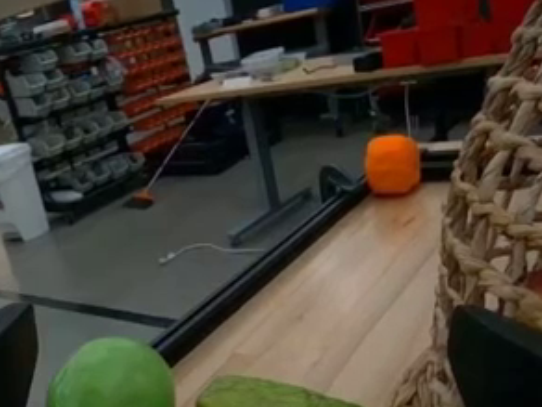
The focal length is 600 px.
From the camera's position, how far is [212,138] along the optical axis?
4.513 m

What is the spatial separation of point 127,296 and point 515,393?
2.644 m

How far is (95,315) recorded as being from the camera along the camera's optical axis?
2483mm

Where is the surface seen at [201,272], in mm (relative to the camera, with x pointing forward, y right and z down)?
(2743, -325, 317)

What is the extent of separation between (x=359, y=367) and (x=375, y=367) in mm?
12

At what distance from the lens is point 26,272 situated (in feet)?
10.295

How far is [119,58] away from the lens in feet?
14.475

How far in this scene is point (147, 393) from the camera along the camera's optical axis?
13.94 inches

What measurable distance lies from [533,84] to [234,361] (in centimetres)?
32.2

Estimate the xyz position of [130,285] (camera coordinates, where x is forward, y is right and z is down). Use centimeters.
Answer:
(272.9, -65.4, 38.0)

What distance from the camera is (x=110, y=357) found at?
356 mm

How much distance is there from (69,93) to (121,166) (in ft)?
2.074

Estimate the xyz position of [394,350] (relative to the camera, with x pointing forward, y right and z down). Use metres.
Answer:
(0.449, 0.089, 0.108)

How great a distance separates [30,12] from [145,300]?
156.23 inches

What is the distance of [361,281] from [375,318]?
7.6 centimetres

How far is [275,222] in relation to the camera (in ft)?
10.477

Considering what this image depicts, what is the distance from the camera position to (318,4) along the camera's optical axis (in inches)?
165.03

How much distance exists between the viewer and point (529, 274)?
0.214 metres

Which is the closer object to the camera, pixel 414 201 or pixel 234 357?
pixel 234 357
